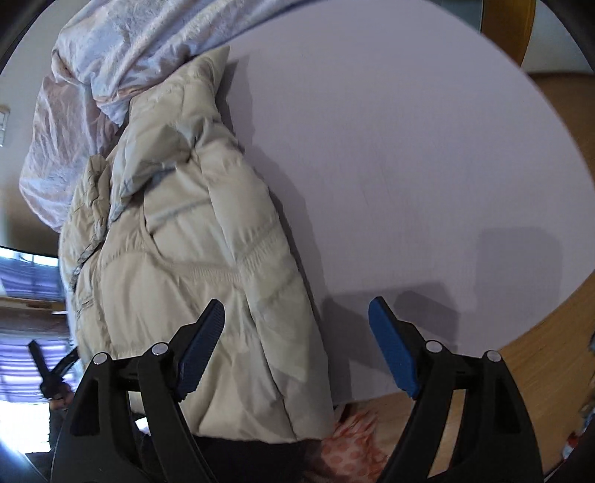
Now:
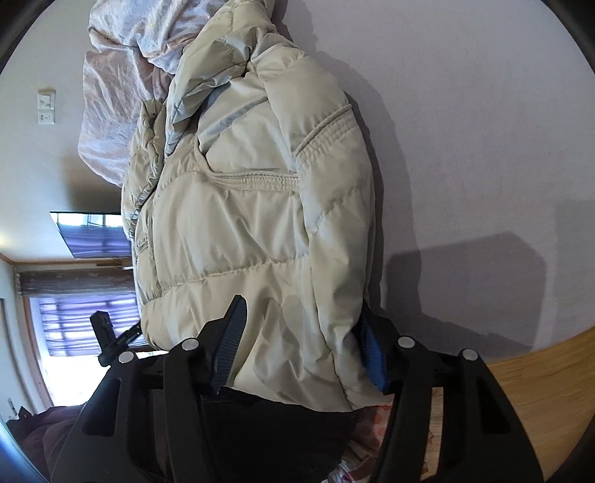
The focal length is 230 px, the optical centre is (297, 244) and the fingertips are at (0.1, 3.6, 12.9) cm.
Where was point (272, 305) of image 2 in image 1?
[224, 367]
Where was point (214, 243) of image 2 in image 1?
[170, 322]
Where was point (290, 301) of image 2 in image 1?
[241, 363]
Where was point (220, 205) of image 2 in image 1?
[173, 289]
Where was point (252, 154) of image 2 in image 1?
[199, 251]
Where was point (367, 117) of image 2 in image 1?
[289, 216]
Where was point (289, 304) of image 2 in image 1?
[241, 366]
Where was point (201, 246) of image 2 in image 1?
[158, 323]
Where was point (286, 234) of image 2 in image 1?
[232, 315]
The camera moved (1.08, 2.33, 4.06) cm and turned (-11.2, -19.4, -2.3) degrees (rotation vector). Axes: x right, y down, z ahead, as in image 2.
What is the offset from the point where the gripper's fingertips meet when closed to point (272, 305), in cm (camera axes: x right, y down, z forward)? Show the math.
Same point in image 1: (224, 367)
Lens distortion: too large to triangulate
Depth by eye ≈ 11.9 cm
Right of the camera = (x − centre x) × depth ÷ focal length = (272 − 297) × 11.9 ÷ 230 = -1.3 cm
Down from the camera = (y − centre y) × depth ÷ focal length = (305 − 244) × 11.9 ÷ 230 = 3.2 cm
From the fingertips = (right, down, depth) − fingertips = (-1.3, 3.2, 11.9) − (0.1, 3.6, 12.9) = (-1.4, -0.4, -1.0) cm
Would the fingertips close on that exact spot? yes
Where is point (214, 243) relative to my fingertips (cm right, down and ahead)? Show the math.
Same point in image 1: (170, 322)
Lens distortion: too large to triangulate
Depth by eye ≈ 14.7 cm
Right of the camera ≈ -5.6 cm
Down from the camera ≈ 0.0 cm
From the fingertips = (right, down, depth) − fingertips = (-5.6, 0.0, 14.7) − (0.1, 3.6, 12.9) = (-5.7, -3.6, 1.8) cm
Would the fingertips close on that exact spot? no
